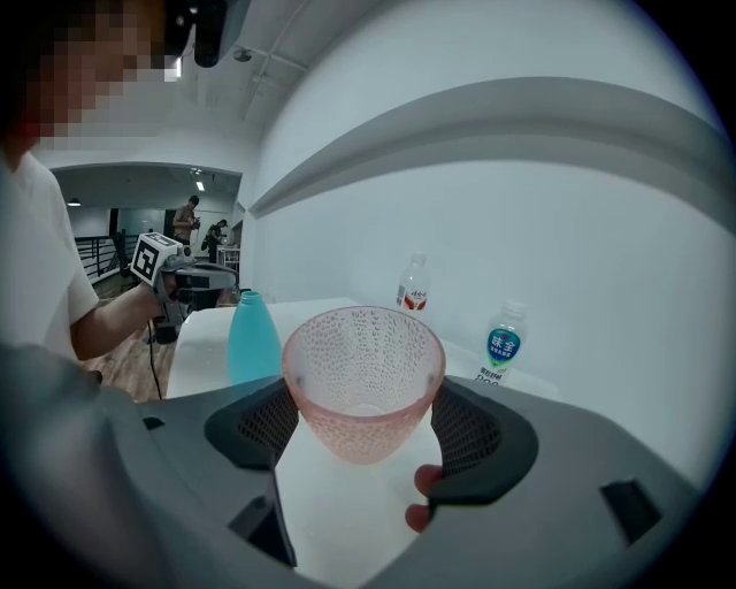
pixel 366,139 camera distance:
620 millimetres.
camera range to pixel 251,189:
2260 millimetres.
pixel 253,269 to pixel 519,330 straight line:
3156 millimetres.
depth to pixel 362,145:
668 millimetres.
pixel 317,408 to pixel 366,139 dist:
910 millimetres.
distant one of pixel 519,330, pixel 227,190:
Pixel 227,190.
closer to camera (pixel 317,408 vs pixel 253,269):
Pixel 317,408.
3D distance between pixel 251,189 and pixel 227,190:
2494 millimetres.
